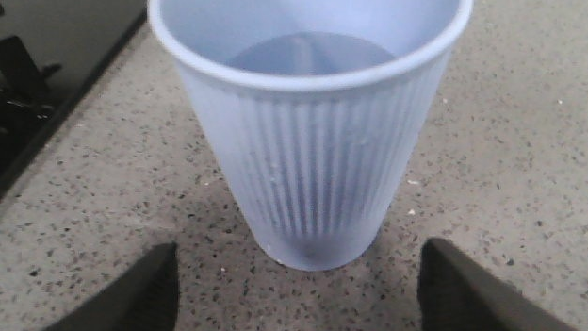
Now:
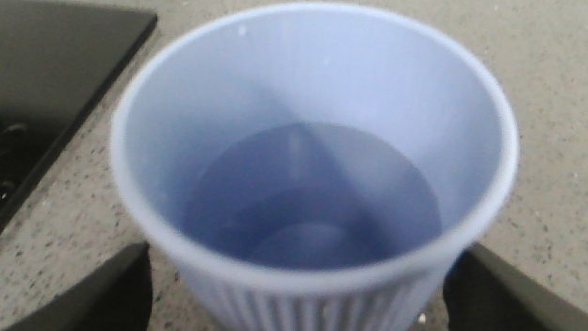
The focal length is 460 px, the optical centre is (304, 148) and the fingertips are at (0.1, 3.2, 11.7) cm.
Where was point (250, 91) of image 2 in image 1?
out of view
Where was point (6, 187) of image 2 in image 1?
[47, 109]
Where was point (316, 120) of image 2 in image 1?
[318, 29]
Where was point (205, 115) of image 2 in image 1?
[222, 15]
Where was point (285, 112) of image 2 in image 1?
[291, 21]
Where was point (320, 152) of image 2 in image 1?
[321, 58]
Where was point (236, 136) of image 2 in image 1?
[248, 41]
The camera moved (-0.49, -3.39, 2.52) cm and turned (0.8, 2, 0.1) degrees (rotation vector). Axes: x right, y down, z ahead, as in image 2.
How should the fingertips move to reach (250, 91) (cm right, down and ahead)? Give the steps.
Same point in image 1: out of view, so can't triangulate
Depth by eye: about 13.5 cm
Right of the camera = (x - centre x) * depth / focal length = (250 - 304) * 13.5 / 460 = -1.6 cm
Down from the camera = (y - centre y) * depth / focal length = (91 - 148) * 13.5 / 460 = -1.7 cm
From the fingertips = (right, down, depth) - fingertips = (-1.6, -1.7, 13.5) - (0.1, 3.2, 11.7) = (-1.7, -4.9, 1.8) cm
Between the fingers? no
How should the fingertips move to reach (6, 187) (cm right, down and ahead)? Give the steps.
Same point in image 1: (47, 109)
Lens distortion: small
Corrected for the turn = (47, 109) rotated by (-0.8, -2, -0.1) degrees = (26, 115)
Parallax in y = 115 - 187 = -72 px
Pixels from centre = 115 - 148 = -33 px
Depth = (focal length * move down - pixels from centre * move ahead) / parallax = (460 * (-3.39) - (-33) * 2.52) / (-72) = (-1559.4 - (-83.16)) / (-72) = -1476.24 / (-72) = 20.5 cm
Right of the camera: about -13.1 cm
Down from the camera: about 1.7 cm
From the fingertips = (right, down, depth) - fingertips = (-13.1, 1.7, 20.5) - (0.1, 3.2, 11.7) = (-13.2, -1.5, 8.8) cm
Between the fingers? no
